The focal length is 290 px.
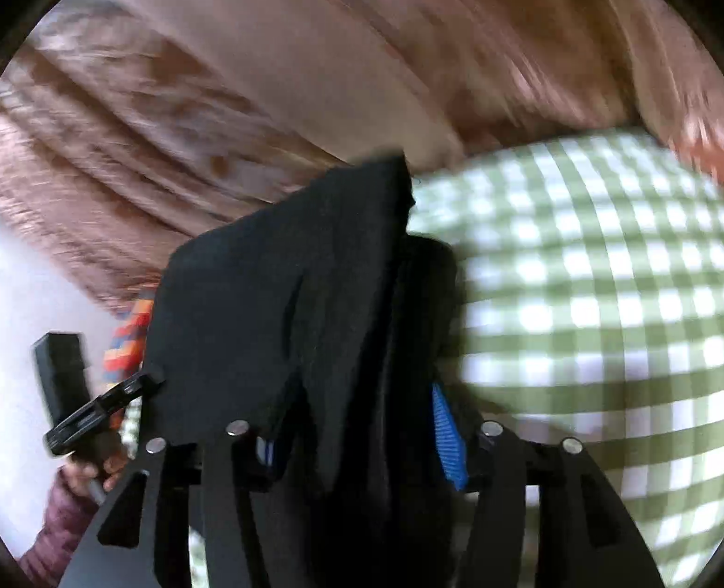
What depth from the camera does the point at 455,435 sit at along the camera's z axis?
0.241 feet

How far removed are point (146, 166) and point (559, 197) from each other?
1.220 ft

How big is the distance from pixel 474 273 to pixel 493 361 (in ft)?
0.17

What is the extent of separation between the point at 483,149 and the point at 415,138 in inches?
2.35

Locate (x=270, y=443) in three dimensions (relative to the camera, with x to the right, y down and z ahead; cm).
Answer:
(-2.6, 4.2, 7.0)

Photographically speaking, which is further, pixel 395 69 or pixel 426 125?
pixel 426 125

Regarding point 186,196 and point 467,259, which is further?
point 186,196

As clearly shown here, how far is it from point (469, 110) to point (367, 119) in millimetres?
78

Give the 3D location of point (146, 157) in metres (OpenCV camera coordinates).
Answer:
(-0.225, -0.146, 0.211)

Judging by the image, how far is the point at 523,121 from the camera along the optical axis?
17.2cm

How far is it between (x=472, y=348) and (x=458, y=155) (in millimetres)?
154

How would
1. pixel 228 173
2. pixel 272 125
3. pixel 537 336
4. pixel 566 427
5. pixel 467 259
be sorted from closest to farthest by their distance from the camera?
pixel 566 427 < pixel 537 336 < pixel 467 259 < pixel 272 125 < pixel 228 173

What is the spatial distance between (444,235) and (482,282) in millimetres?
46

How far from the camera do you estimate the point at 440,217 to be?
0.622 ft

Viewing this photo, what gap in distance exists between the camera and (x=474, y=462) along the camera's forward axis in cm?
6.3

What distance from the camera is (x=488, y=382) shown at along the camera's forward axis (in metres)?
0.12

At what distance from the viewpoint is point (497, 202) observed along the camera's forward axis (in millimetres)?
167

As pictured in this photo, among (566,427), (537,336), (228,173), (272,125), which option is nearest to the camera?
(566,427)

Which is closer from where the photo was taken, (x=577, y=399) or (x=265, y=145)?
(x=577, y=399)

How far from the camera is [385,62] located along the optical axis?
0.13 meters

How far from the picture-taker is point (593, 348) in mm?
99

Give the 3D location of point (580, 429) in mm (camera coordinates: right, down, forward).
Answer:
(95, 58, 86)

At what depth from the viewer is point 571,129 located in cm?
15.6
